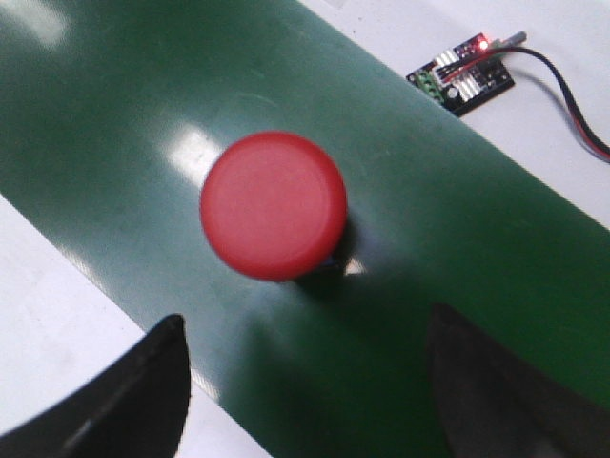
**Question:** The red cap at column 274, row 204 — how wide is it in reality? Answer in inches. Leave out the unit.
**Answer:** 1.5

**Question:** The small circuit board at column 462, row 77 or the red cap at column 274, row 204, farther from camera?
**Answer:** small circuit board

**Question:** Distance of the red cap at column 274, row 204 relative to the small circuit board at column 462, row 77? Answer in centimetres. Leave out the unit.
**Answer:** 17.9

